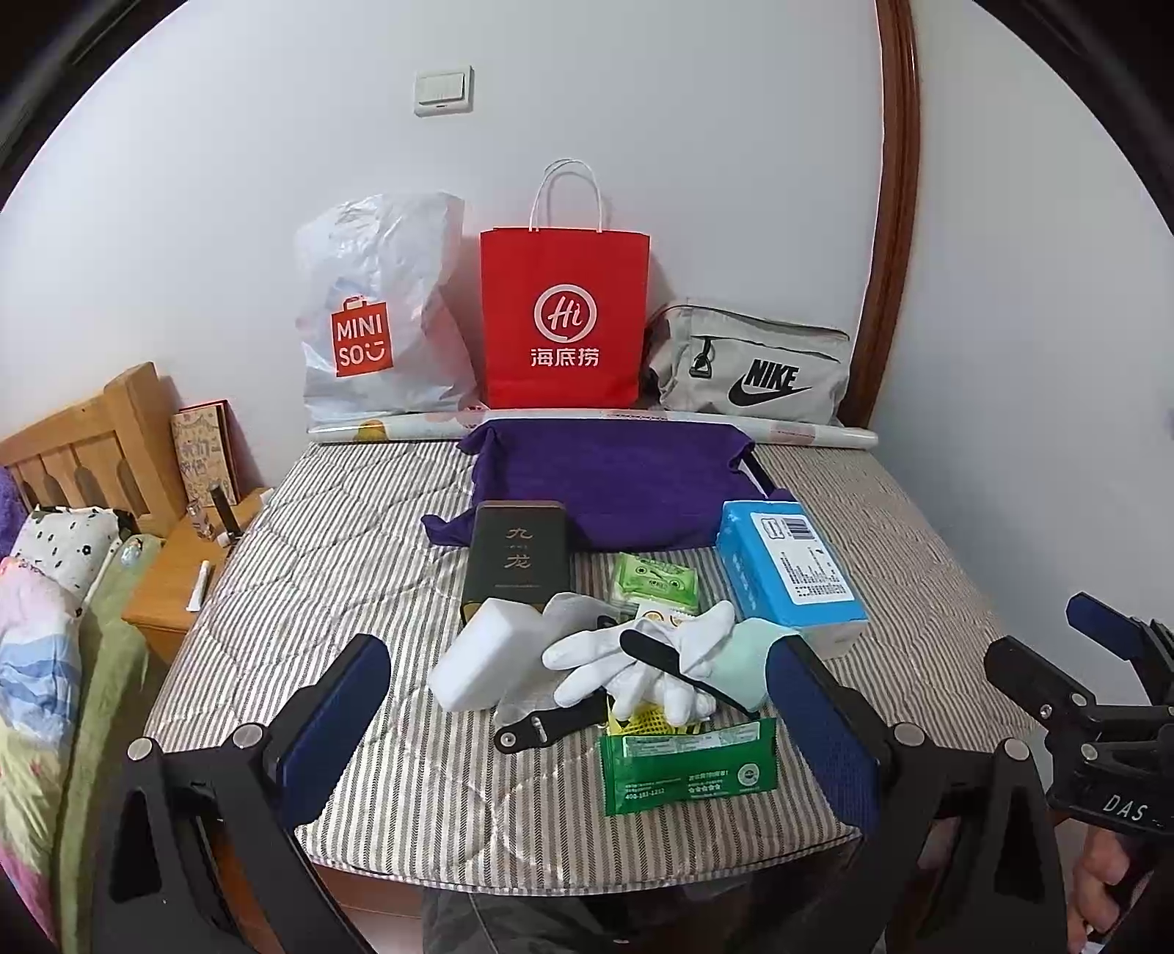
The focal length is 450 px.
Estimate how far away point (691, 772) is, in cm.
25.6
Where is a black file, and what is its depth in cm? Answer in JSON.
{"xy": [649, 649], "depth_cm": 28.3}
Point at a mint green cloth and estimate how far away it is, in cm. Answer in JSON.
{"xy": [742, 657], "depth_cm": 28.6}
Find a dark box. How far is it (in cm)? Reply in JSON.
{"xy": [518, 558], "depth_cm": 33.7}
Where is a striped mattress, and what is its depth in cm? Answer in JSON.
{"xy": [331, 558], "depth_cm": 40.8}
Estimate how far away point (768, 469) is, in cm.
58.8
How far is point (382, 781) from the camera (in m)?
0.244
